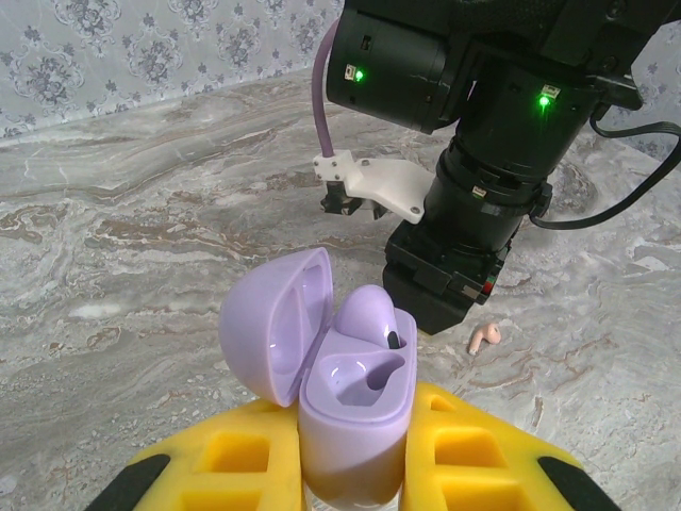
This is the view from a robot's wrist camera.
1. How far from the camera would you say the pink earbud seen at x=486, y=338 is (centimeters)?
Roughly 32 cm
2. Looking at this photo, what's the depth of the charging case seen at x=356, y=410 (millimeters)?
Roughly 68 mm
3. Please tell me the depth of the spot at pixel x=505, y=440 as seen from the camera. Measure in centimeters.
Roughly 7 cm
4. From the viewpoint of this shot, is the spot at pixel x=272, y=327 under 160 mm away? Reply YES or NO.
YES
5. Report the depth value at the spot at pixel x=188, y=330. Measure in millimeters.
Roughly 299 mm
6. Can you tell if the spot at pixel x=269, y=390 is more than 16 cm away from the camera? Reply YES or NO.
NO
